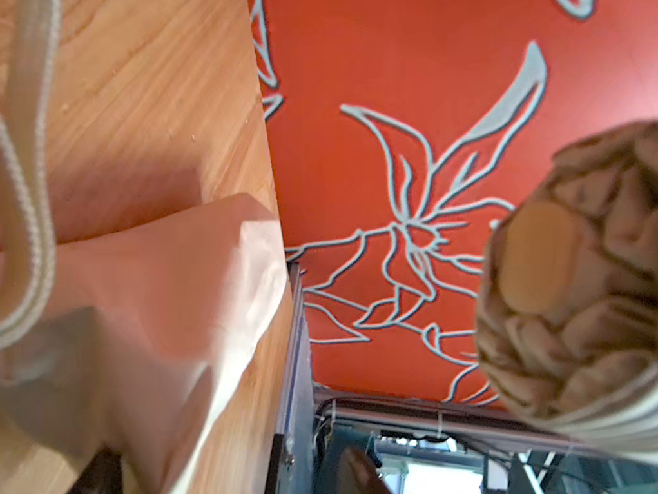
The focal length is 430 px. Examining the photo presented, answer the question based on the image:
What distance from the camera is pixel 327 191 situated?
1.733ft

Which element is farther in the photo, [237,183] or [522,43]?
[522,43]

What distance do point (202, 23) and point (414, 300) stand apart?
1.560ft

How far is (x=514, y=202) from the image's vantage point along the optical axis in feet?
1.728

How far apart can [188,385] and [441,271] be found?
0.522 metres

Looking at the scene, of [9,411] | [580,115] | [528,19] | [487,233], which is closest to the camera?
[9,411]

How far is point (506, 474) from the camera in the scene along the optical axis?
807 millimetres

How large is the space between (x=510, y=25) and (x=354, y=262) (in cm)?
29.5

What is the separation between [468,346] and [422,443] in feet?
0.765

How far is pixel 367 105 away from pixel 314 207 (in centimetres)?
13.4

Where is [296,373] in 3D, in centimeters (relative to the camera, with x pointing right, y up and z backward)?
(-4.6, -14.6, -55.2)

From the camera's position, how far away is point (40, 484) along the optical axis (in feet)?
0.354

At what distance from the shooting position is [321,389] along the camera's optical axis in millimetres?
777

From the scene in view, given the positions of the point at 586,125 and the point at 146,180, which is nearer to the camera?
the point at 146,180

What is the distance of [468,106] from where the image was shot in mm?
460

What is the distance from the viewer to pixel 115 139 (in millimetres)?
142

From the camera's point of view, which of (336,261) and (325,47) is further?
(336,261)

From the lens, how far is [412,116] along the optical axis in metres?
0.468

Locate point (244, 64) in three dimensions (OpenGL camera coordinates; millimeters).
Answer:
(-63, 127, -311)

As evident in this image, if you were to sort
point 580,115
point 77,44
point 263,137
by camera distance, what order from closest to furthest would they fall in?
point 77,44 → point 263,137 → point 580,115

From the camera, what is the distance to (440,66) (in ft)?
1.430

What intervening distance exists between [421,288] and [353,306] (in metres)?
0.095

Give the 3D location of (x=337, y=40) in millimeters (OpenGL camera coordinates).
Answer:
(5, 186, -421)
